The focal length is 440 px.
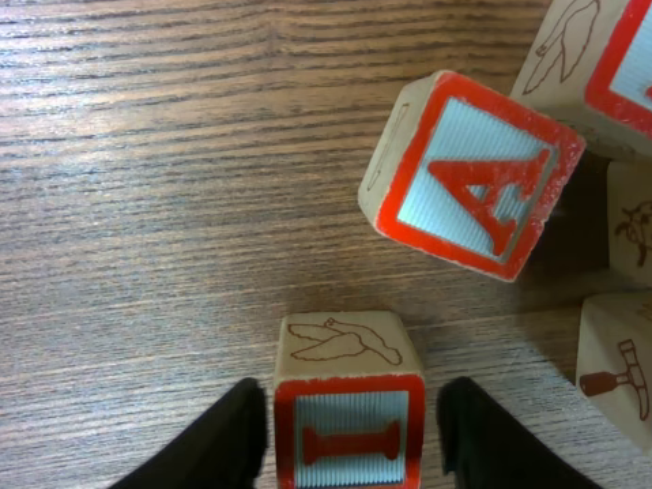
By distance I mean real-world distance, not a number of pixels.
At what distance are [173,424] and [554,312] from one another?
106 millimetres

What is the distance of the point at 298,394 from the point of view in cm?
8.3

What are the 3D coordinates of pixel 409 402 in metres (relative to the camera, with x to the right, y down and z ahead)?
(0.016, 0.031, 0.084)

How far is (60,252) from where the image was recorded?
0.350 ft

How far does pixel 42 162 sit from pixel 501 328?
11.7 cm

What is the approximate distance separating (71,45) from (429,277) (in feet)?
0.31

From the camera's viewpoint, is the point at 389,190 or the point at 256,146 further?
the point at 256,146

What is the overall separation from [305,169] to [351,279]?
29mm

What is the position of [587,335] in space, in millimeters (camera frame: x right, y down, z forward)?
(70, 24, 112)

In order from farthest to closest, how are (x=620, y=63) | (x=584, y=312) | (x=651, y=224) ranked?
(x=584, y=312)
(x=651, y=224)
(x=620, y=63)

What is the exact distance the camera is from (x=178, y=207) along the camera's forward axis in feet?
0.34

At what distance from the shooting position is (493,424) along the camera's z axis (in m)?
0.07

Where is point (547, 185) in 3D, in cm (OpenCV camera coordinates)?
(3.9, -1.0, 7.5)

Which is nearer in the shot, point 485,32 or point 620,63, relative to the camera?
point 620,63

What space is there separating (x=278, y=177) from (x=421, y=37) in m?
0.04

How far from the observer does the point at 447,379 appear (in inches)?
4.66

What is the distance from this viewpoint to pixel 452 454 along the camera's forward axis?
0.09 m

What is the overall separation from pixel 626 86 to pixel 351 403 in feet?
0.24

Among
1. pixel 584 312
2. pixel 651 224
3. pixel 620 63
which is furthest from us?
pixel 584 312

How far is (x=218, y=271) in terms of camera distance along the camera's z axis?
0.11 meters

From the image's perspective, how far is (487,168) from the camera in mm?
74

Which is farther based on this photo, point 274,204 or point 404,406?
point 274,204

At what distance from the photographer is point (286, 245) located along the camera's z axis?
0.11m
